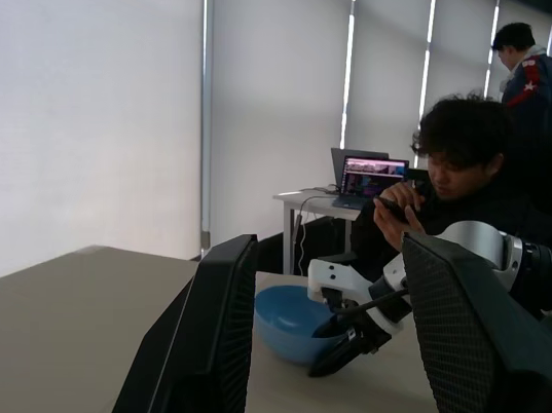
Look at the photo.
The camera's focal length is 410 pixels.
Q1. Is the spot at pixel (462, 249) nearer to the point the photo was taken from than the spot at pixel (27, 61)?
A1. Yes.

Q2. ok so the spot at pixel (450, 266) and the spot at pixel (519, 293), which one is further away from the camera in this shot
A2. spot at pixel (519, 293)

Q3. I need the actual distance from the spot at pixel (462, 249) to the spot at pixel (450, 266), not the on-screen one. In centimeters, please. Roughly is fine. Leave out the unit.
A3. 1

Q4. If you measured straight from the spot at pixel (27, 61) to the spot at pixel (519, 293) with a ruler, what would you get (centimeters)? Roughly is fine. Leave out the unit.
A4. 105

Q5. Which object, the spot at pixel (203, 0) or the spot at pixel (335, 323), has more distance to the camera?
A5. spot at pixel (203, 0)

